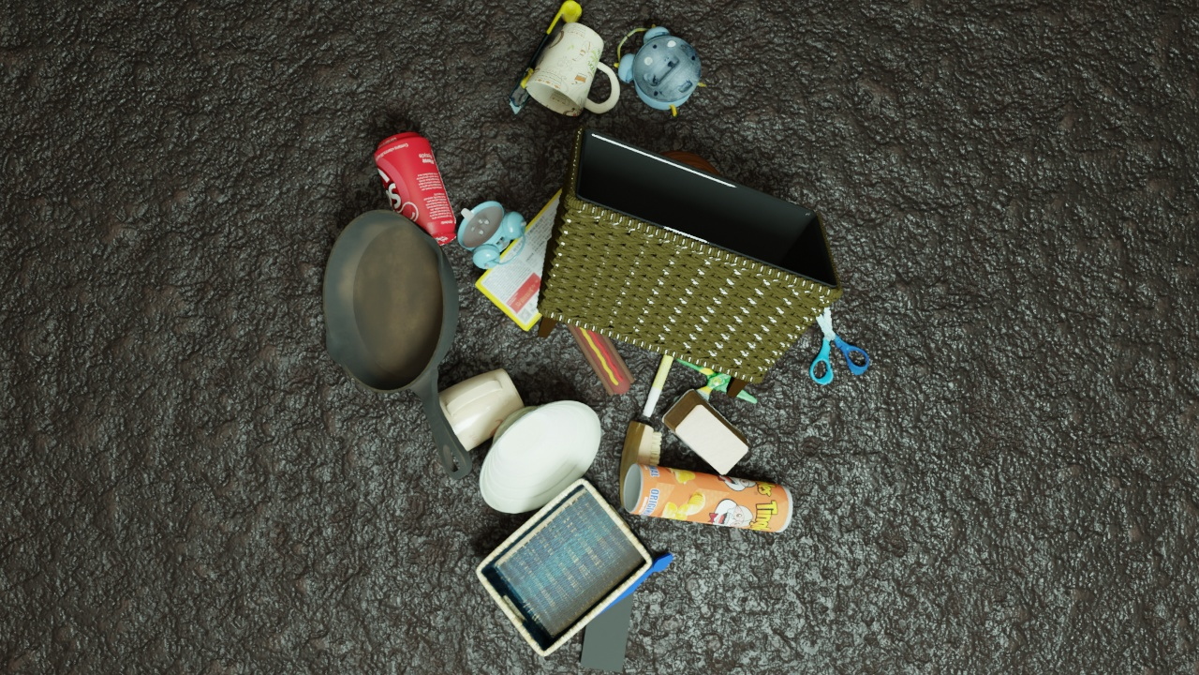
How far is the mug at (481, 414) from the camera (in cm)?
110.4
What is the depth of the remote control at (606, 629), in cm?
114.7
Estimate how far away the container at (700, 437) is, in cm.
112.4
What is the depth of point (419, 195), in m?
1.089
